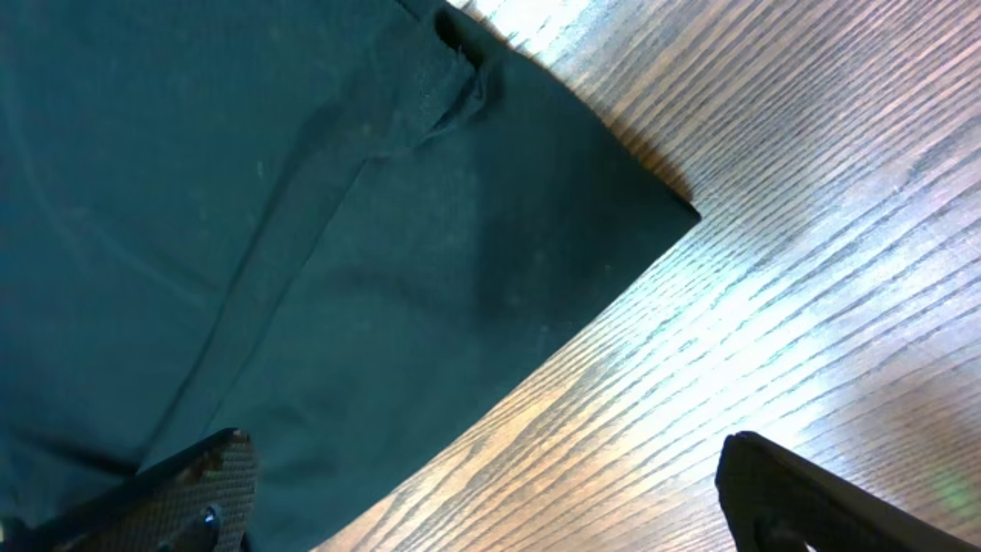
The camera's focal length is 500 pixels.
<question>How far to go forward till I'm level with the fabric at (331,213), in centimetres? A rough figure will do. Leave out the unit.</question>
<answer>15</answer>
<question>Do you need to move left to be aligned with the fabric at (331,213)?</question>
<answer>yep</answer>
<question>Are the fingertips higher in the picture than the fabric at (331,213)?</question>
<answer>nope</answer>
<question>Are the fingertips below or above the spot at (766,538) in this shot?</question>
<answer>above</answer>
